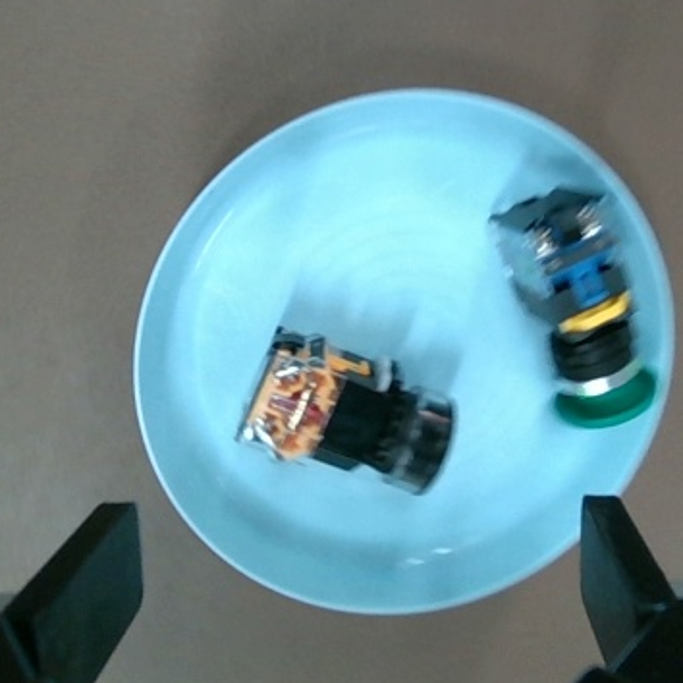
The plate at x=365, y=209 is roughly 18.4cm across.
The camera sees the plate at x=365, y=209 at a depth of 25.8cm.
